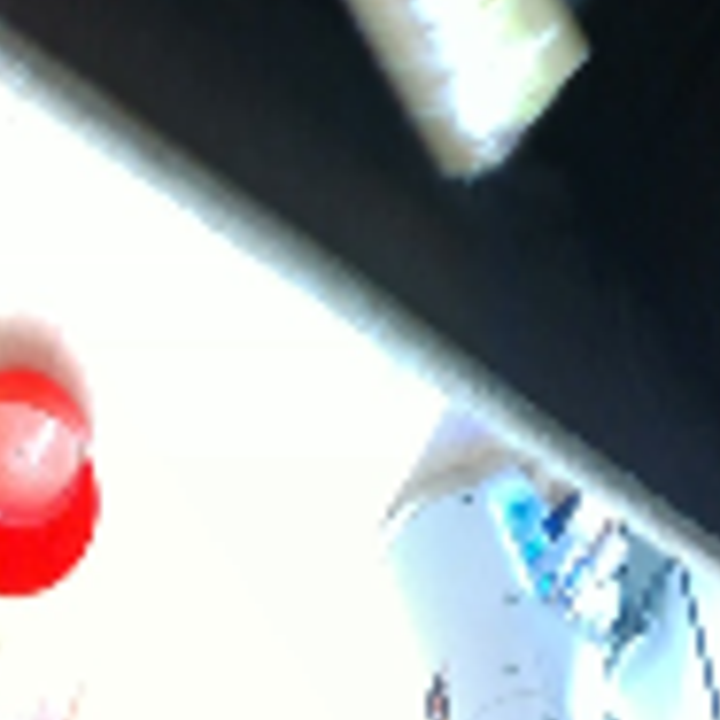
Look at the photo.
Guess how far the spot at pixel column 73, row 181 is from the lens. Tell me briefly.

Close to 64.7 cm.

Depth reading at the spot at pixel column 127, row 584? Tell me briefly.

Looks like 78.9 cm.

Can you tell how far the spot at pixel column 468, row 522 is from the camera? Tell me briefly.

I'd say 79.5 cm.

Quick one: how much further out is the spot at pixel column 321, row 545 than the spot at pixel column 3, row 344? Tell me briefly.

Depth difference is 12.2 cm.

How far is it from the spot at pixel column 282, row 352 over to the spot at pixel column 3, row 344? Tell me briefly.

Looks like 20.0 cm.

Not the pixel distance, the real one: how far is the spot at pixel column 50, row 468 from the spot at pixel column 468, row 522? Tell me briefly.

Around 33.4 cm.

What's the straight distance from the spot at pixel column 73, row 181 over to the spot at pixel column 127, row 584? Tell me briefly.

Close to 26.9 cm.

